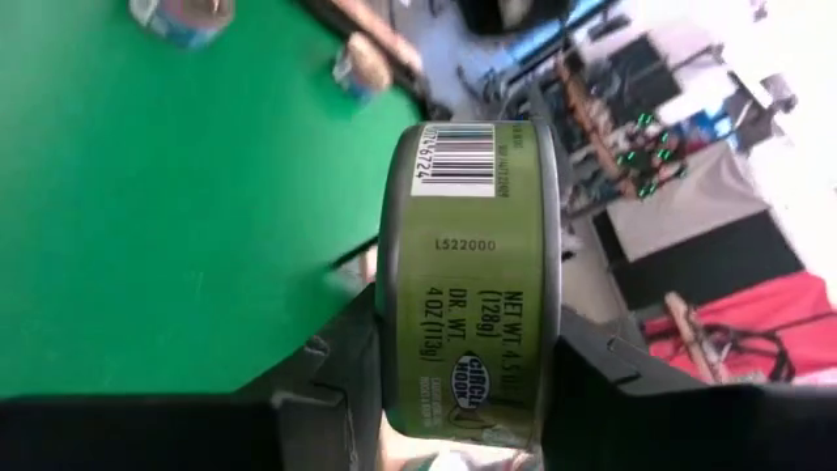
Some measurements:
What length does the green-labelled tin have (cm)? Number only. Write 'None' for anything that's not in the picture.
6.9
